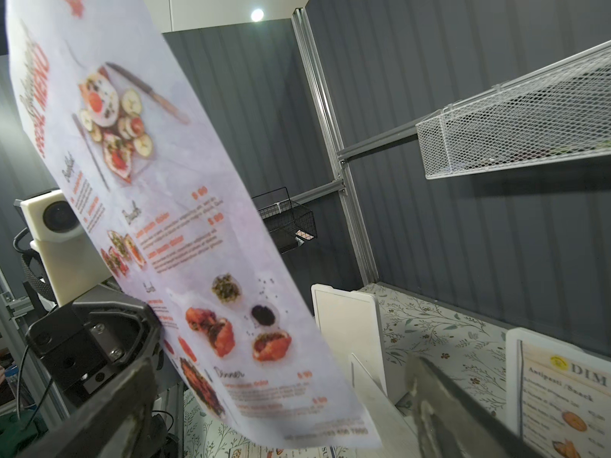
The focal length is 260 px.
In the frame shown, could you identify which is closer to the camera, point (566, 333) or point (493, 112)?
point (493, 112)

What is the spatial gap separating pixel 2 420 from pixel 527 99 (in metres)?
1.293

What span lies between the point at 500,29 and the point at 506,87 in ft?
0.513

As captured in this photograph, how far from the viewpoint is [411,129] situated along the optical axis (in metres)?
0.663

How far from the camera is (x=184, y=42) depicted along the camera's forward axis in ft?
2.336

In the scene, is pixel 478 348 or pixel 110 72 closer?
pixel 110 72

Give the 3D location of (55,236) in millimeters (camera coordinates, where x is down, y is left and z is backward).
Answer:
(5, 175, -166)

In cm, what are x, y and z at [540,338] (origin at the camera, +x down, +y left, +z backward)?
(10.8, -24.6, -29.5)

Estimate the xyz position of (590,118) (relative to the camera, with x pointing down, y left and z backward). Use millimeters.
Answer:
(-129, -352, -347)

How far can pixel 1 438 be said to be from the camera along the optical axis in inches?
22.11

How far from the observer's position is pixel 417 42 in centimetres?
58.9

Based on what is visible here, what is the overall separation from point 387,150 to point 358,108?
6.00 inches

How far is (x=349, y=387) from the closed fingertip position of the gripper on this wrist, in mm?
26

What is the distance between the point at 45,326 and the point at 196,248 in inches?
6.10

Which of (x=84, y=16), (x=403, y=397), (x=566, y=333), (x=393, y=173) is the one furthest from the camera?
(x=393, y=173)

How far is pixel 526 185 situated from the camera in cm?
52.6

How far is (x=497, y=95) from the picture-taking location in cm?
40.6

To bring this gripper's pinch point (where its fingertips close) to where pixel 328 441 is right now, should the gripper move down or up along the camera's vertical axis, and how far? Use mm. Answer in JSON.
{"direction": "down", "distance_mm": 37}

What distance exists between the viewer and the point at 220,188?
0.283 ft

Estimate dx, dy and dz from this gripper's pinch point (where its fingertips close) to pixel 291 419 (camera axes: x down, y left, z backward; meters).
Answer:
(0.030, -0.001, -0.020)

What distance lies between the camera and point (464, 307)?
0.734 meters

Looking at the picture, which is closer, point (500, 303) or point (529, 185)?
point (529, 185)

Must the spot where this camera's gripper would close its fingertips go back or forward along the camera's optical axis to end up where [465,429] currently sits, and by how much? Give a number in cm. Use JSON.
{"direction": "back", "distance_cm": 2.4}

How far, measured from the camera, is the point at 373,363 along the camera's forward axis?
0.474 metres

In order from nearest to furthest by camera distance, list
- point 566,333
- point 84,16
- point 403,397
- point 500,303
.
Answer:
point 84,16, point 403,397, point 566,333, point 500,303

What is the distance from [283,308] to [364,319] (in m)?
0.416

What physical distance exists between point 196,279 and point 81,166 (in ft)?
0.249
